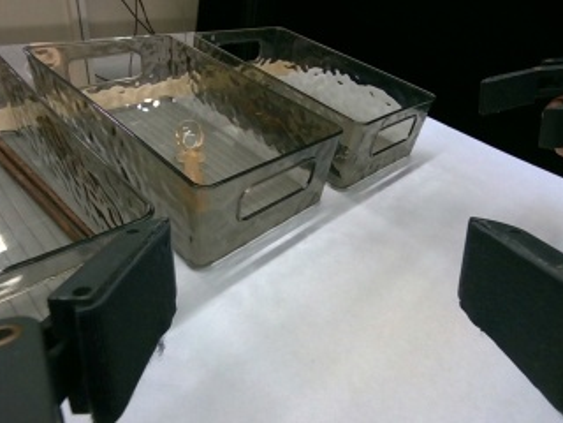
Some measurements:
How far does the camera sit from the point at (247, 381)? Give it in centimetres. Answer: It's roughly 22.1 cm from the lens.
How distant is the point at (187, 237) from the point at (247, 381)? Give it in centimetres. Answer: It's about 10.2 cm.
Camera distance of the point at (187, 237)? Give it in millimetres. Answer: The point at (187, 237) sits about 264 mm away.
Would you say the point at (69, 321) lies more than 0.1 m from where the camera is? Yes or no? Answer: No.
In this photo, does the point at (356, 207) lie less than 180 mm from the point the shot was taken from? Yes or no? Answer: No.
